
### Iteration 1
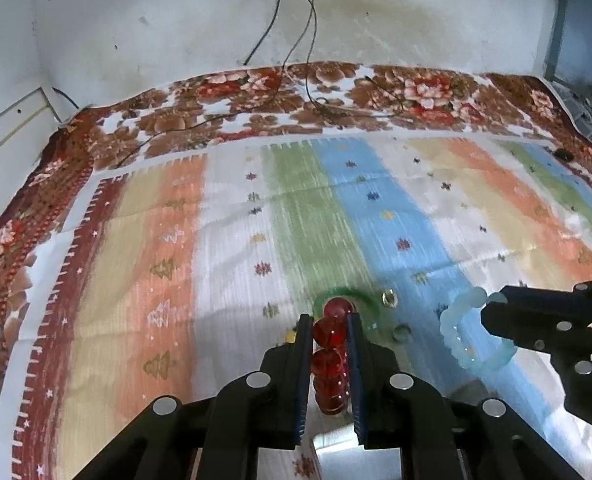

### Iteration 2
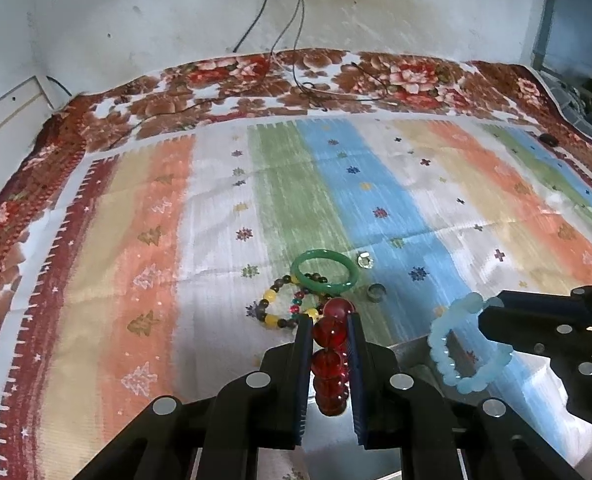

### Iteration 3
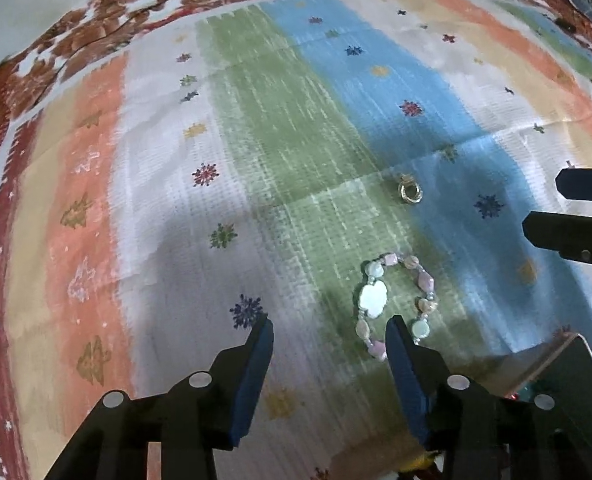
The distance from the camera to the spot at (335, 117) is 25.2 cm.
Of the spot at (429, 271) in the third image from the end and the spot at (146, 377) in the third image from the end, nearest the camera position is the spot at (146, 377) in the third image from the end.
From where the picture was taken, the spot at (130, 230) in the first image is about 45.3 cm away.
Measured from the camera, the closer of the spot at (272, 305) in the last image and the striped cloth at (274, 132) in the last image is the spot at (272, 305) in the last image.
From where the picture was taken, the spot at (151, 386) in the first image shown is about 26.4 cm away.
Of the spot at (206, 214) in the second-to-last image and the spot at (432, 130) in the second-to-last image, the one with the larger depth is the spot at (432, 130) in the second-to-last image.
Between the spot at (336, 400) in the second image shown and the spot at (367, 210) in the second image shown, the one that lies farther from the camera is the spot at (367, 210) in the second image shown.
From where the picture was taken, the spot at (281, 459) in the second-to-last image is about 20.2 cm away.
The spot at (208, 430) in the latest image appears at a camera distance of 6.5 cm.
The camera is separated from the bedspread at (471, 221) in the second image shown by 40.7 cm.
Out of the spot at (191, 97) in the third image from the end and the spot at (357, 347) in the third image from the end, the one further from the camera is the spot at (191, 97) in the third image from the end.
